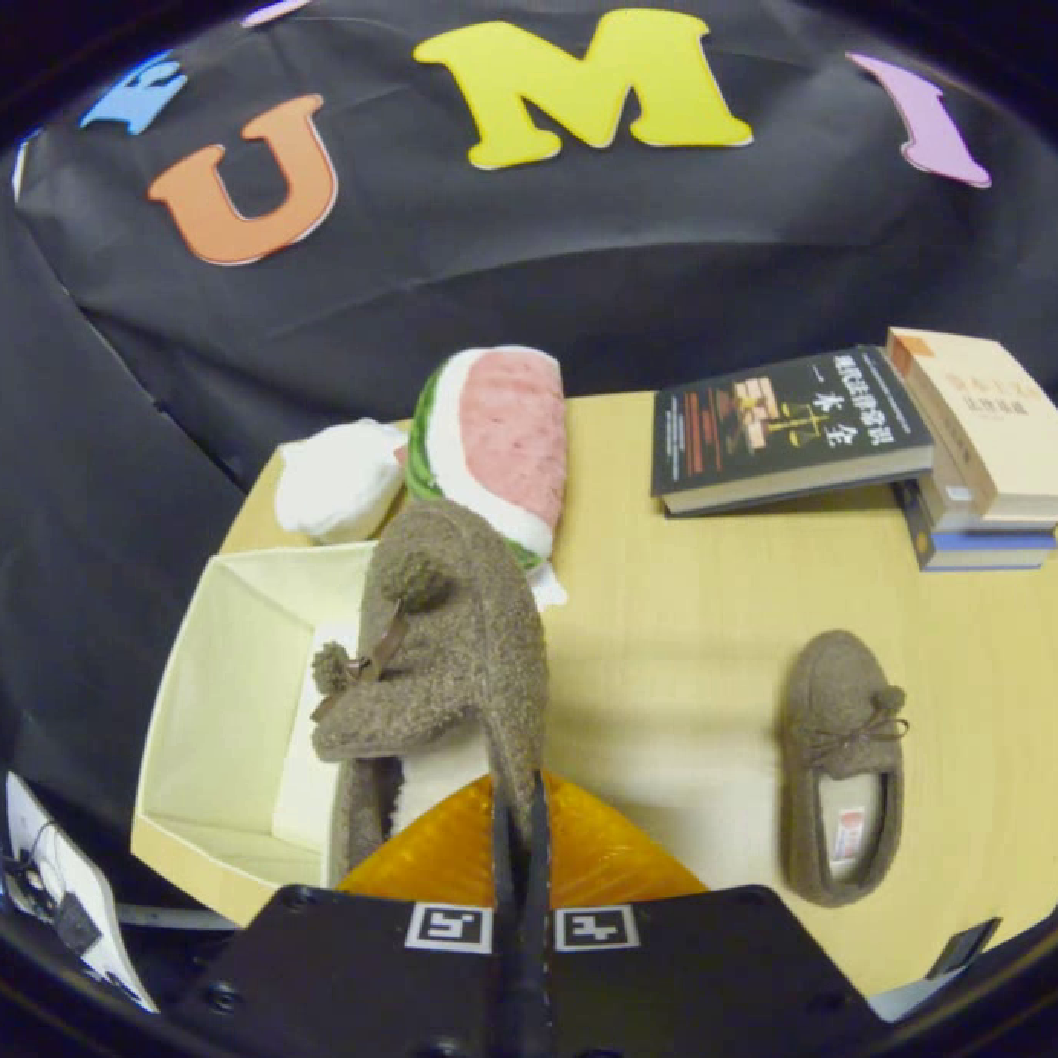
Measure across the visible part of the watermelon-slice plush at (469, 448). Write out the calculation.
Real span ≈ 14.4 cm
Edge pixels: (411, 439), (564, 463)
Span in the image = √((564 - 411)² + (463 - 439)²) = 155 px
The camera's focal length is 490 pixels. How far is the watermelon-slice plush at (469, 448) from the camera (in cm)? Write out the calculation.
Depth = focal length × real span / span in the image = 490 × 14.4 / 155 = 45.5 cm
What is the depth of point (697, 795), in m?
0.314
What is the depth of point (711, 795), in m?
0.310
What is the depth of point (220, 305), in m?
0.586
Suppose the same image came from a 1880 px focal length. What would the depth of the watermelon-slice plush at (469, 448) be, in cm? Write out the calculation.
Depth = focal length × real span / span in the image = 1880 × 14.4 / 155 = 174.7 cm
